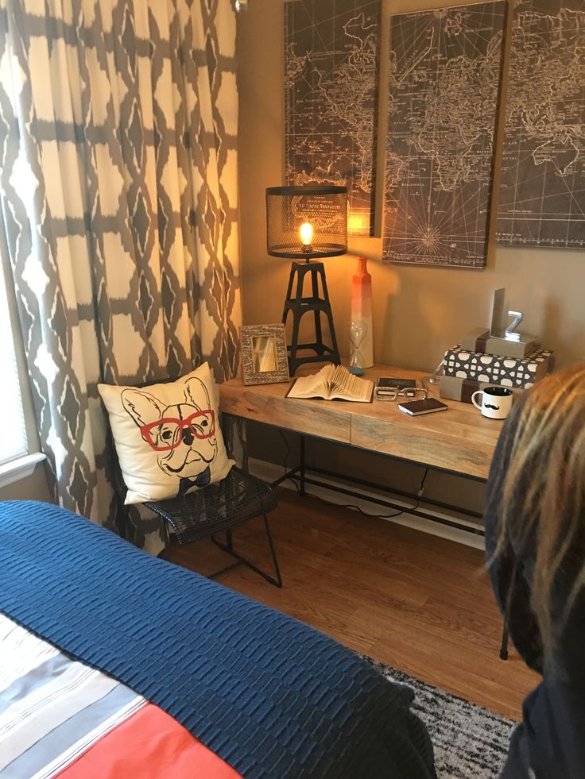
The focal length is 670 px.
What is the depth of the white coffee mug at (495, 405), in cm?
217.4
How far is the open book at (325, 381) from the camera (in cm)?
248.4
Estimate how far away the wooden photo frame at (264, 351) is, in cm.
262.7
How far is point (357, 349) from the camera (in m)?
2.67
